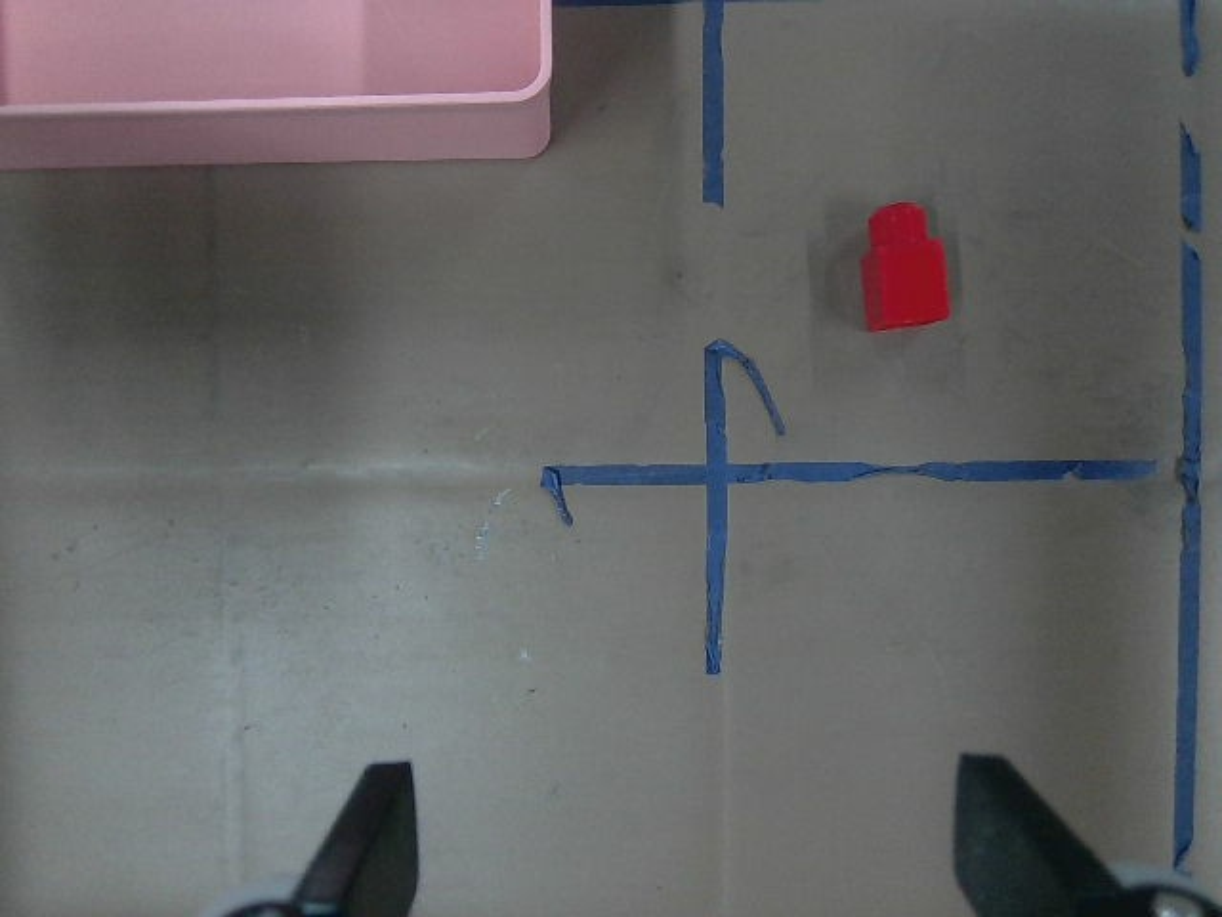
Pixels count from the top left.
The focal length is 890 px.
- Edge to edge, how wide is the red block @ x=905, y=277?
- 3.8 centimetres
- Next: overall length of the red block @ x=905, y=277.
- I make the red block @ x=905, y=277 about 5.9 centimetres.
